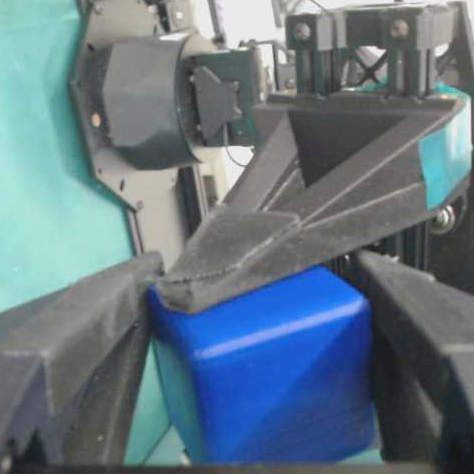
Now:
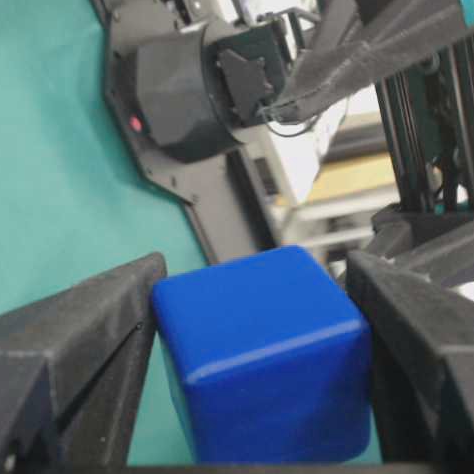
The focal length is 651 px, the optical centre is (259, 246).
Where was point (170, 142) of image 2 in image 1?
[127, 145]
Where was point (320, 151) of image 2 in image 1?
hidden
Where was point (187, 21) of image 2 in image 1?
[166, 28]
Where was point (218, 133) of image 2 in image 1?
[177, 146]
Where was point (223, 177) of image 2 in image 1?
[171, 190]
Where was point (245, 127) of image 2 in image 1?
[205, 146]
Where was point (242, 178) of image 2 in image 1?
[189, 194]
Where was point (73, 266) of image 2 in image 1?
[3, 254]
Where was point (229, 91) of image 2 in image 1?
[197, 108]
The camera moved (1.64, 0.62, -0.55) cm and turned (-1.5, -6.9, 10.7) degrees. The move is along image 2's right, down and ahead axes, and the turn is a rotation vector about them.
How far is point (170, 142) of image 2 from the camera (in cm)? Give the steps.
Same point in image 1: (127, 145)
Lens distortion: small
With the camera's turn undone = (127, 145) rotated by (1.5, 6.9, -10.7) degrees = (189, 148)
Parallax in x = 189 - 170 = 19 px
Pixels from centre = 189 - 259 = -70 px
Depth = (focal length × move right - pixels from centre × move ahead) / parallax = (651 × 1.64 - (-70) × (-0.55)) / 19 = (1067.64 - 38.5) / 19 = 1029.14 / 19 = 54.2 cm
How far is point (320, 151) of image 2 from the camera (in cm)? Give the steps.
Same point in image 1: hidden, so can't triangulate
Depth by eye ≈ 96.3 cm
